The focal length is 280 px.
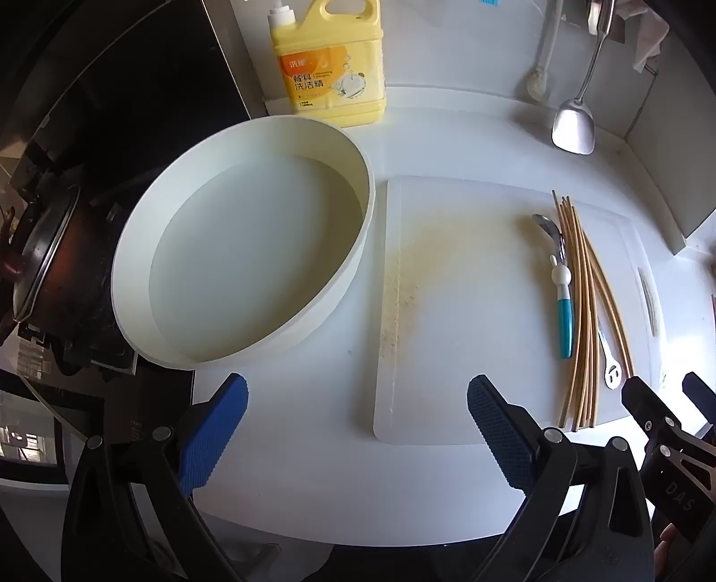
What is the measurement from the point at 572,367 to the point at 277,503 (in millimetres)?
289

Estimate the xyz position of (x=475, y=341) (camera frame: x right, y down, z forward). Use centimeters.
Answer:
(9.9, 3.6, 21.5)

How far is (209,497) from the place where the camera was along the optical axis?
19.0 cm

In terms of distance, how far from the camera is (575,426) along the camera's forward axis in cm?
16.3

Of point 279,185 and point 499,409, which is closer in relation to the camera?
point 499,409

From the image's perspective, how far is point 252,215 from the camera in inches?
10.68

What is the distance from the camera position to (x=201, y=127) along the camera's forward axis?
1.053 feet

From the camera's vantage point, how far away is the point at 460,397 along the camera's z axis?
0.658 feet

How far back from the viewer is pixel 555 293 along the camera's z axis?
22.1 cm

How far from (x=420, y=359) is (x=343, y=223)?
14.4cm

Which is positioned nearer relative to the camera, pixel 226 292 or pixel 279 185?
pixel 226 292

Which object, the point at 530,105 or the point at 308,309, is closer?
the point at 308,309

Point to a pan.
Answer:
(40,264)

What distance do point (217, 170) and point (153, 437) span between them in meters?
0.348

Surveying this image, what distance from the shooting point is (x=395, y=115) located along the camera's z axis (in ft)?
1.175

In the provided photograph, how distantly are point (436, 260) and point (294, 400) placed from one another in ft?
0.587

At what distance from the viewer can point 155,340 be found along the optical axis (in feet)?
0.681

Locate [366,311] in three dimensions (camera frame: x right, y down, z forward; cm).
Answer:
(0.8, 1.0, 24.2)
